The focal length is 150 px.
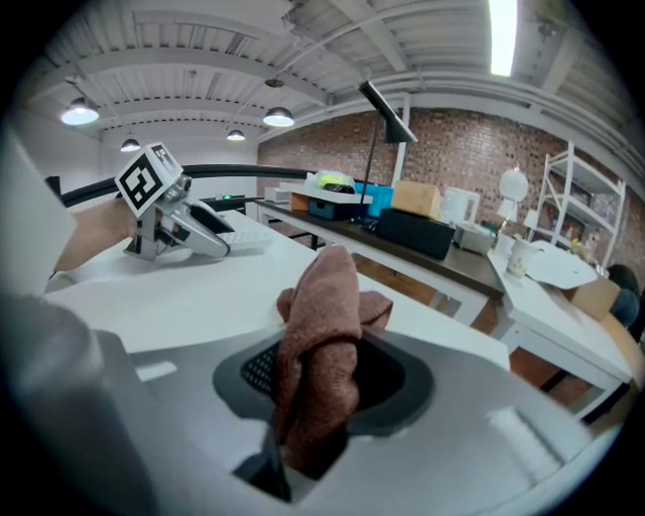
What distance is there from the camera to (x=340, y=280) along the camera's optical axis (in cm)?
9.4

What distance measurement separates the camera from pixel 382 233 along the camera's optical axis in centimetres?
41.7

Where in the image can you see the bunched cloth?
(323,311)

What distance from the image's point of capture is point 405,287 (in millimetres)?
1451

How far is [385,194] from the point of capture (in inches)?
25.96

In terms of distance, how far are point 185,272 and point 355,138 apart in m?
3.267

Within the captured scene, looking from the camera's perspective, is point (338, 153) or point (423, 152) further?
point (338, 153)

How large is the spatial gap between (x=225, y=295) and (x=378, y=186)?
72.8 cm

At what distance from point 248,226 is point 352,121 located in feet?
10.694

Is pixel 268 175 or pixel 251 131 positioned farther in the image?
pixel 251 131

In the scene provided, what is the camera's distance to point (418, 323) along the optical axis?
14.6cm

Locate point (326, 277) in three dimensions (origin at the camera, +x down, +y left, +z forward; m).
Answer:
(0.017, -0.001, 0.096)

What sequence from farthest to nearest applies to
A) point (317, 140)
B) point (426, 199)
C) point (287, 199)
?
point (317, 140) > point (287, 199) > point (426, 199)

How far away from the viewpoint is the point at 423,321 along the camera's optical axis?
14.6 centimetres

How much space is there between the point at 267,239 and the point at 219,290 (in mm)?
111

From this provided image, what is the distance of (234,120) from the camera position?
11.482 ft

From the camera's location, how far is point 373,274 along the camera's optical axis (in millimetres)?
1653

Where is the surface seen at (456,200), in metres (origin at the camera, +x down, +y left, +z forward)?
(-0.273, -0.704, 0.641)
